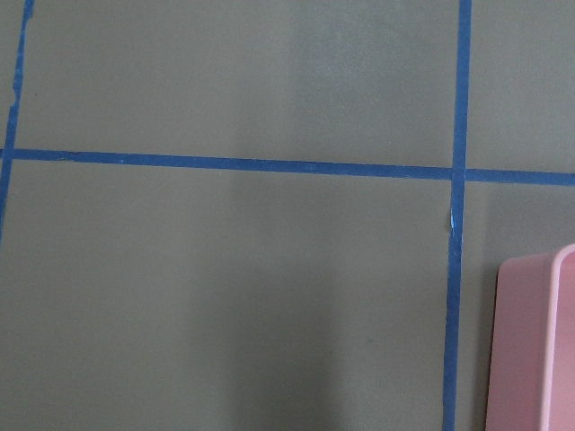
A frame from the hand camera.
the point at (x=179, y=223) camera range: 36.0 cm
direct distance the point at (x=135, y=72)–the point at (x=368, y=186): 23.4 cm
lens-to-point at (x=142, y=159) distance: 36.9 cm
lens-to-point at (x=368, y=186) distance: 34.5 cm
